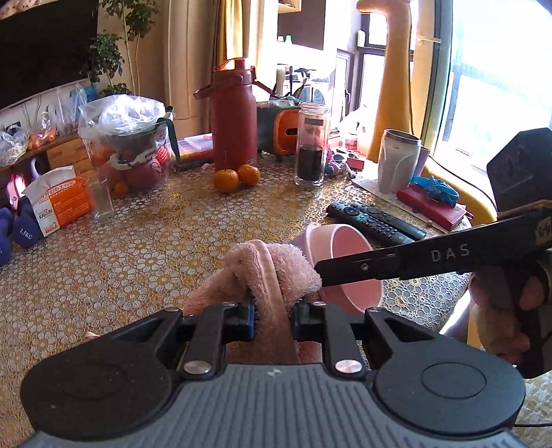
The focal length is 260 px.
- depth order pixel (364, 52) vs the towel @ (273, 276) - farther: pixel (364, 52)
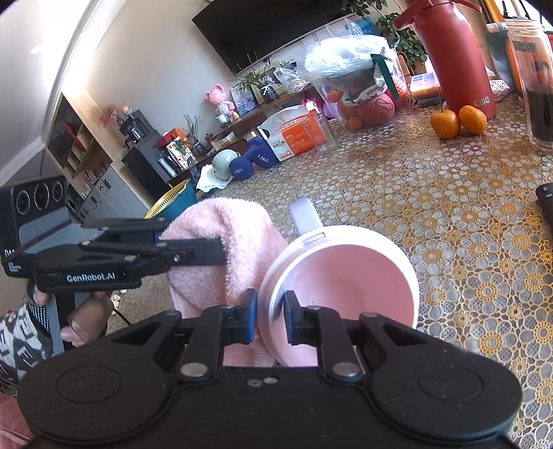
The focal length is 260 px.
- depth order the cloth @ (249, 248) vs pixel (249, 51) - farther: pixel (249, 51)
